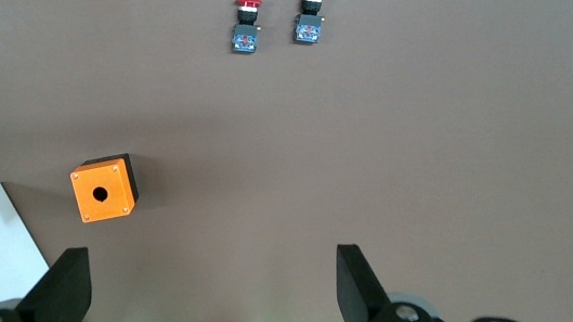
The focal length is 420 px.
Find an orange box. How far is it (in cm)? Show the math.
Location: (104, 185)
Opposite edges: (75, 194), (134, 182)
Size in pixels = √((134 − 75)² + (194 − 182)²) = 60 px
Actual size ≈ 8.5 cm
Depth = focal length × actual size ÷ size in pixels = 420 × 8.5 ÷ 60 = 59.5 cm
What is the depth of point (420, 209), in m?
0.680
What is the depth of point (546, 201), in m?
0.680
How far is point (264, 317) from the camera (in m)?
0.704
